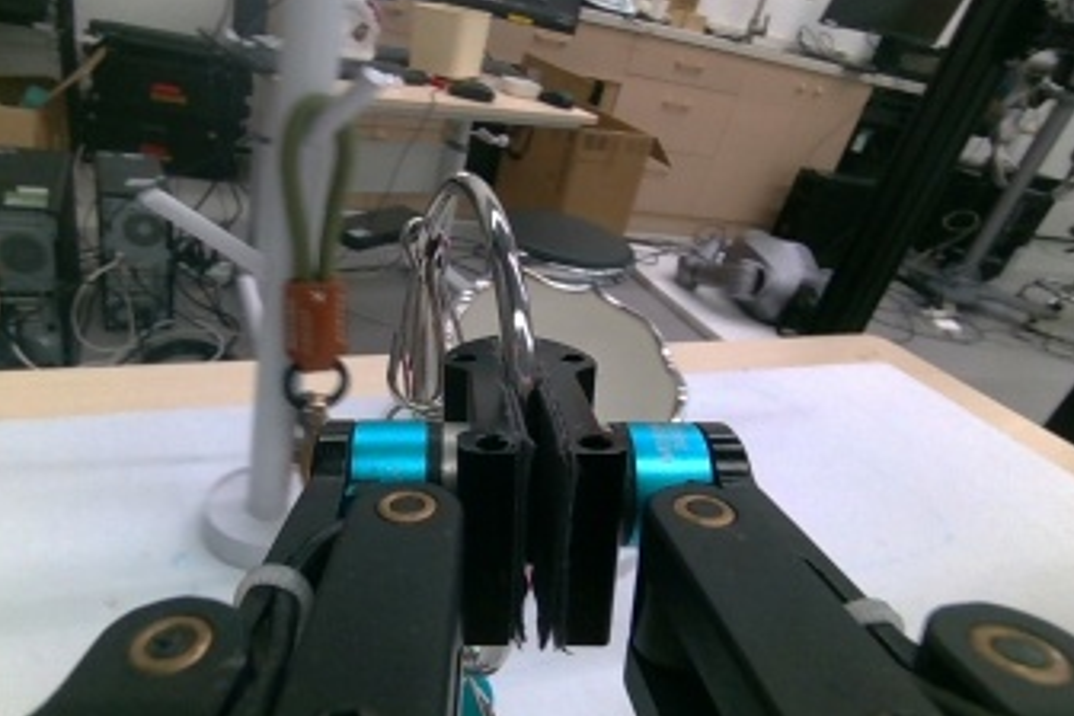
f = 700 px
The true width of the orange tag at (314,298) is 0.02 metres.
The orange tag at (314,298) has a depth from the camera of 0.26 metres.
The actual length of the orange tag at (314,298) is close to 0.03 metres.
